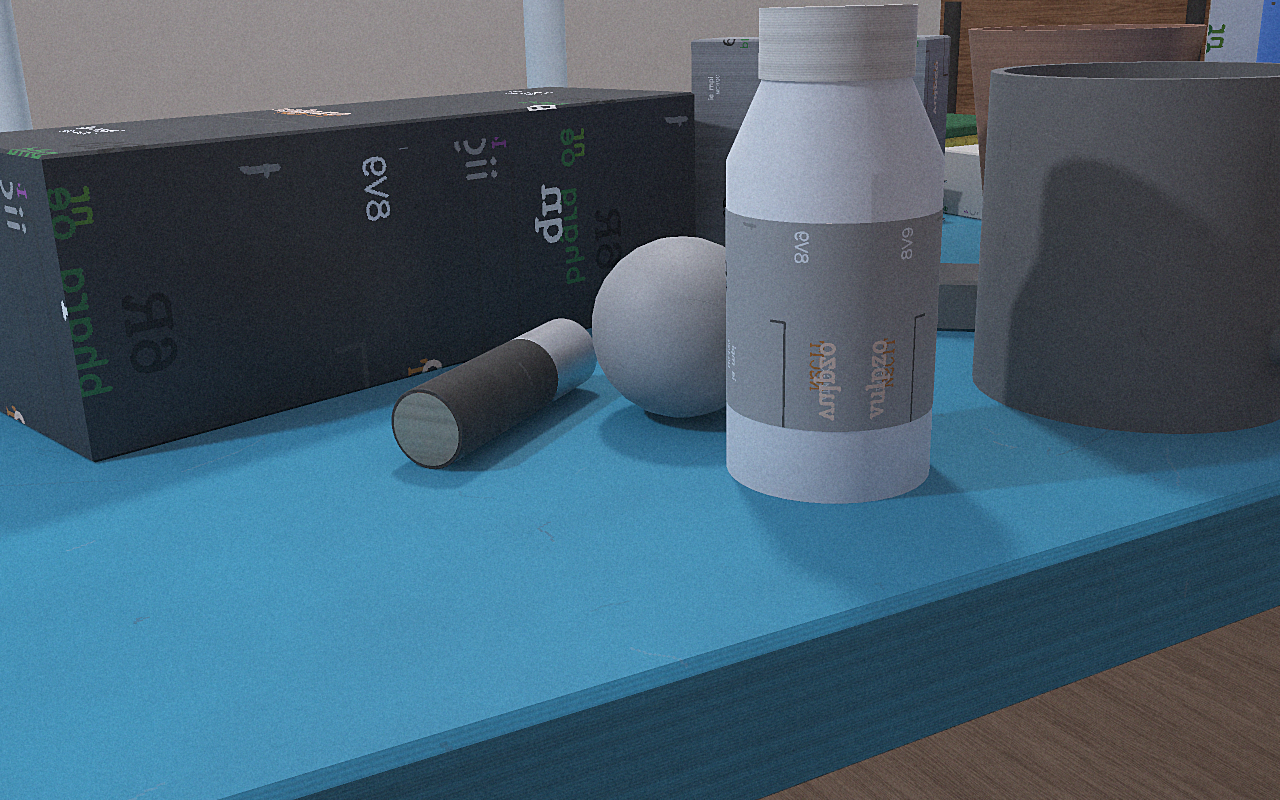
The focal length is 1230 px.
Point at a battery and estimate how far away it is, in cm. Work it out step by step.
Location: (491, 393)
Edge pixels: (478, 357), (512, 426)
Size in the image = √((512 - 478)² + (426 - 357)²) = 77 px
Real size ≈ 1.7 cm
Depth = focal length · real size / size in the image = 1230 · 1.7 / 77 = 27.2 cm
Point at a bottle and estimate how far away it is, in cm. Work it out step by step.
Location: (833, 260)
Edge pixels: (726, 254), (940, 254)
Size in the image = 940 - 726 = 214 px
Real size ≈ 4.1 cm
Depth = focal length · real size / size in the image = 1230 · 4.1 / 214 = 23.6 cm
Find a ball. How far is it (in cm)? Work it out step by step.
Location: (665, 327)
Edge pixels: (658, 239), (659, 413)
Size in the image = √((659 - 658)² + (413 - 239)²) = 174 px
Real size ≈ 4.0 cm
Depth = focal length · real size / size in the image = 1230 · 4.0 / 174 = 28.3 cm
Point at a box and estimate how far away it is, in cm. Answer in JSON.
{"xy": [312, 249], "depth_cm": 30.3}
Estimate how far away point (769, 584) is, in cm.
20.9
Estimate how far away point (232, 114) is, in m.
0.35
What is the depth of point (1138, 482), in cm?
24.9
